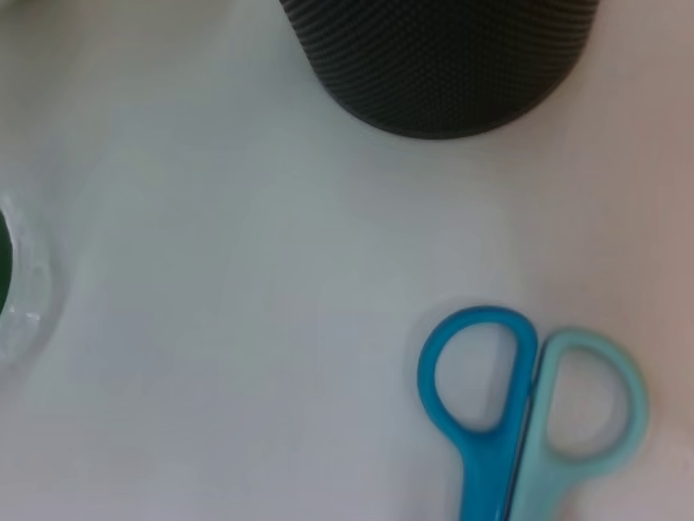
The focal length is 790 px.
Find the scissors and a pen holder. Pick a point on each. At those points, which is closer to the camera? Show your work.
Scissors: pixel (518, 481), depth: about 18.6 cm
Pen holder: pixel (440, 11), depth: about 14.3 cm
Depths: 14.3 < 18.6
Closer to the camera: pen holder
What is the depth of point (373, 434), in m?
0.201
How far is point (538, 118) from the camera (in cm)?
20.9
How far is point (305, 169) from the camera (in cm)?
22.1
